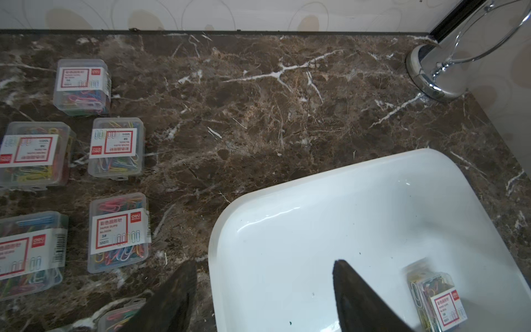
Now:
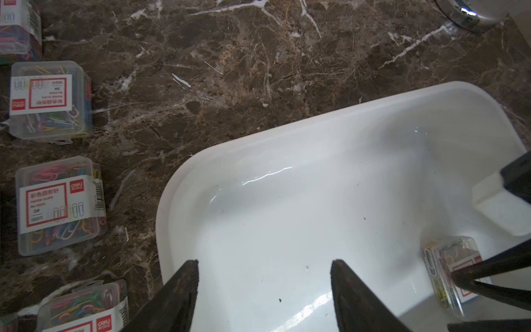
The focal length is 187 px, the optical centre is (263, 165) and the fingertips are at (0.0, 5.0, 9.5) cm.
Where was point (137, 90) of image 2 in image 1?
[180, 138]
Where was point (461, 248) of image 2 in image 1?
[441, 283]
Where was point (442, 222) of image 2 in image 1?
[424, 259]
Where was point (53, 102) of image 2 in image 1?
[122, 149]
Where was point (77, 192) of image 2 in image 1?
[135, 221]
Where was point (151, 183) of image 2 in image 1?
[187, 216]
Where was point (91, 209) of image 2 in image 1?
[145, 236]
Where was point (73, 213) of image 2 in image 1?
[132, 239]
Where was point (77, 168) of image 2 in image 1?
[134, 202]
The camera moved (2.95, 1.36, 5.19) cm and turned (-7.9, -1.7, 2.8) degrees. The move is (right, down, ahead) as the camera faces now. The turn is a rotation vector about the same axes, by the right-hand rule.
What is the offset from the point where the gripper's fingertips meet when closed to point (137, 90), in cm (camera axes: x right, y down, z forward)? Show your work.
Same point in image 1: (180, 138)
Lens distortion: small
Without the rotation = (180, 138) rotated by (7.9, 1.7, -2.8) degrees = (182, 116)
Disparity in x = 182 - 137 = 45 px
Pixels from centre = 182 - 263 = -81 px
Depth = (focal length * move right - pixels from centre * move ahead) / disparity = (187 * 2.95 - (-81) * 5.19) / 45 = (551.65 - (-420.39)) / 45 = 972.04 / 45 = 21.6 cm
Right of the camera ~ -14.6 cm
Down from the camera ~ -8.2 cm
Offset = (right, down, depth) - fingertips = (-14.6, -8.2, 21.6) - (0.0, 5.0, 9.5) = (-14.6, -13.2, 12.1) cm
Between the fingers? no
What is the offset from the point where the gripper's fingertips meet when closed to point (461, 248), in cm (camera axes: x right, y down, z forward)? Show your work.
Same point in image 1: (441, 283)
Lens distortion: small
Without the rotation = (441, 283) rotated by (7.9, 1.7, -2.8) degrees = (443, 244)
Disparity in x = 443 - 461 = -18 px
Pixels from centre = 443 - 263 = 180 px
Depth = (focal length * move right - pixels from centre * move ahead) / disparity = (187 * 2.95 - 180 * 5.19) / (-18) = (551.65 - 934.2) / (-18) = -382.55 / (-18) = 21.3 cm
Right of the camera ~ 22.8 cm
Down from the camera ~ 8.9 cm
Offset = (right, down, depth) - fingertips = (22.8, 8.9, 21.3) - (0.0, 5.0, 9.5) = (22.8, 3.9, 11.8) cm
Between the fingers? no
